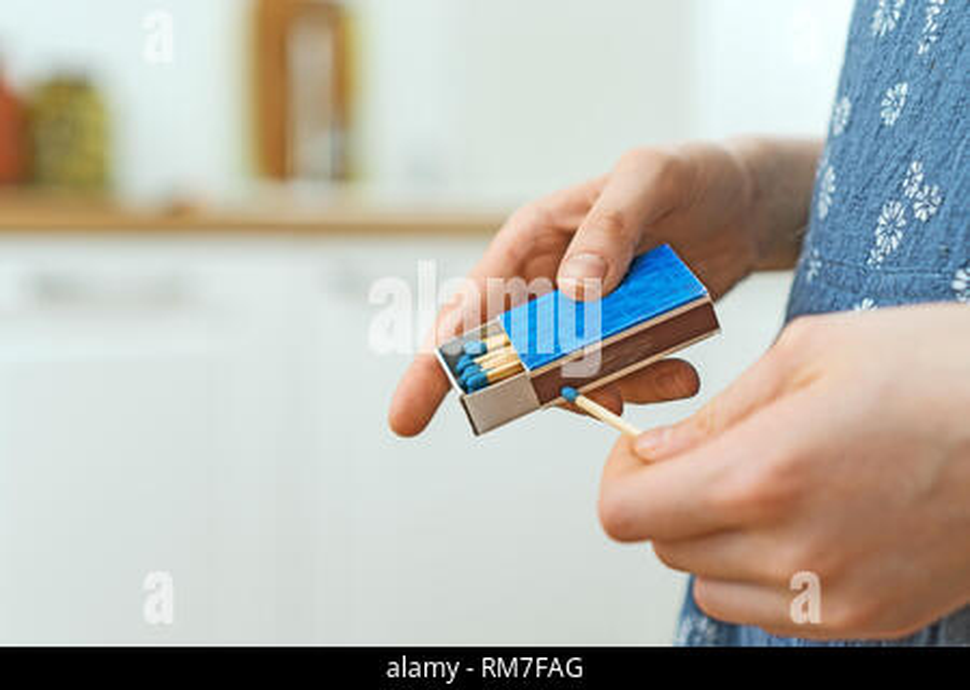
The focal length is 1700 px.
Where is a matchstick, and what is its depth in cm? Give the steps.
Pixel: (600, 412)
Endpoints: (563, 391), (639, 434)
Size in the image = sqrt((639 - 563)**2 + (434 - 391)**2) = 87 px
Actual size ~ 2.2 cm
Depth = focal length * actual size / size in the image = 1700 * 2.2 / 87 = 43.0 cm
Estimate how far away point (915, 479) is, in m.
0.34
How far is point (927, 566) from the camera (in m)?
0.34
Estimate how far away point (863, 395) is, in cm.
33.6
